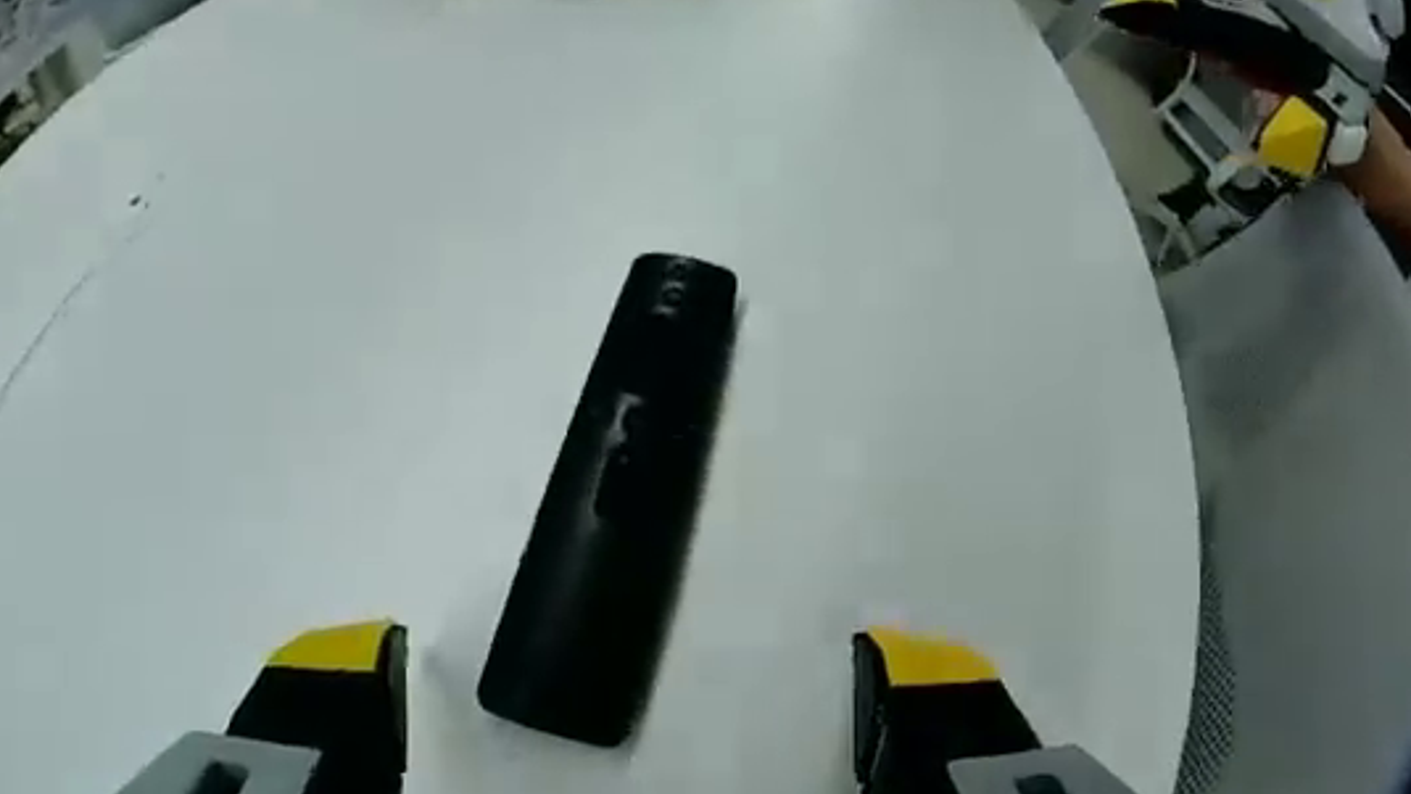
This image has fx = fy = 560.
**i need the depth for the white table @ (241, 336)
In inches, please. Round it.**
8 inches.

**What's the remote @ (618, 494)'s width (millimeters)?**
42 millimeters.

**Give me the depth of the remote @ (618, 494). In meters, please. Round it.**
0.15 meters.

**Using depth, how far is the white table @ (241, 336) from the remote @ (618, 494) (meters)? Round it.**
0.17 meters.

